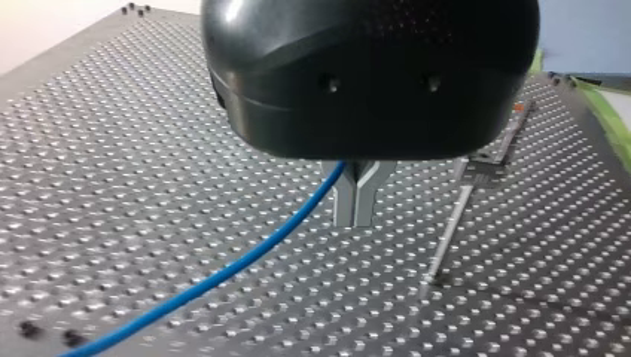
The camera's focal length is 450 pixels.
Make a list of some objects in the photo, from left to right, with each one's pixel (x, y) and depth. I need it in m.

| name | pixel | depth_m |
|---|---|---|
| black screw | [29, 329] | 0.298 |
| black screw | [72, 338] | 0.298 |
| black screw | [441, 280] | 0.381 |
| green tape | [537, 61] | 0.848 |

